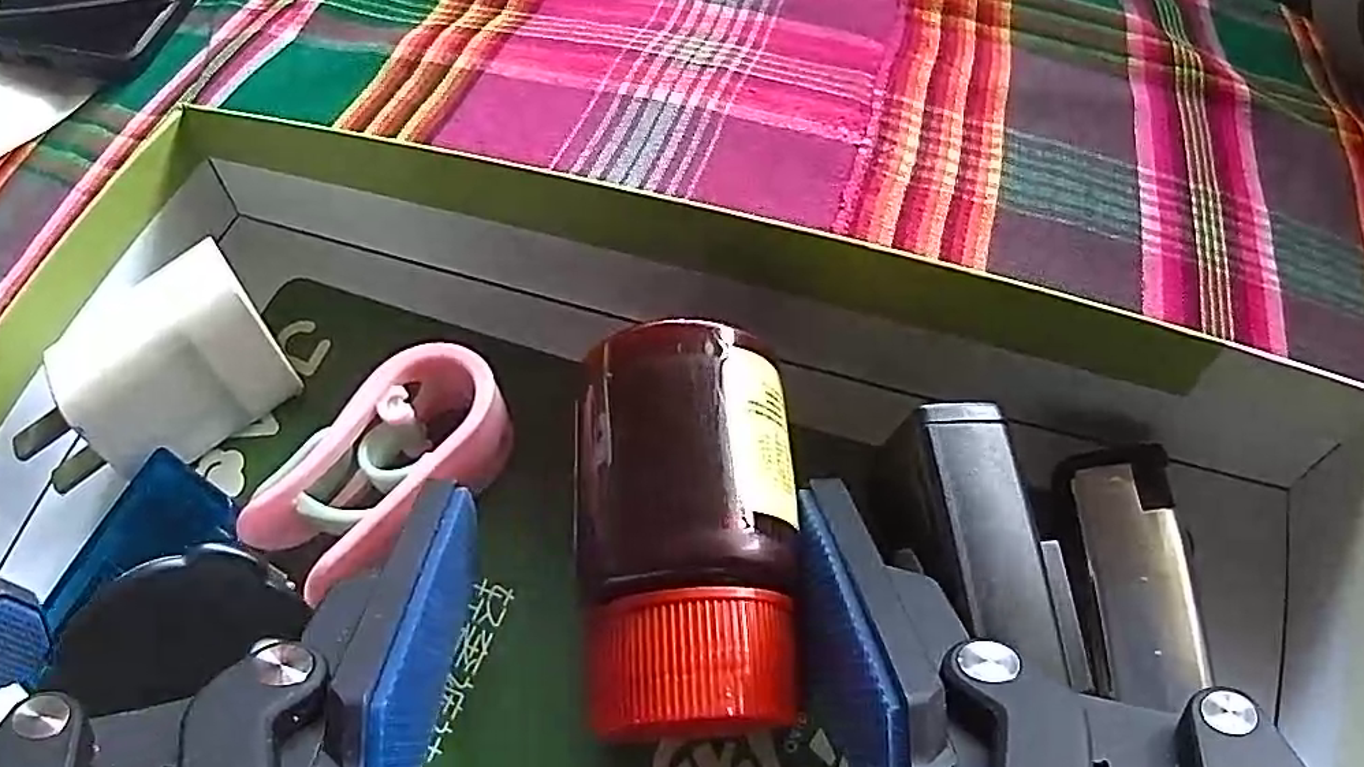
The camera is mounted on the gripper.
<question>Taking error as where the robot ended minus where it should be, in image x increasing rightward: if it should be at the brown bottle at pixel (686,487) but ended at the pink clip at pixel (436,383), is the error negative or positive?</question>
<answer>negative</answer>
<question>If this photo is mirrored horizontally, which side of the pink clip at pixel (436,383) will the brown bottle at pixel (686,487) be on, right or left?</question>
<answer>left</answer>
<question>Which side, right or left, should the arm veer to avoid clipping the plaid cloth at pixel (921,18)?</question>
<answer>left</answer>
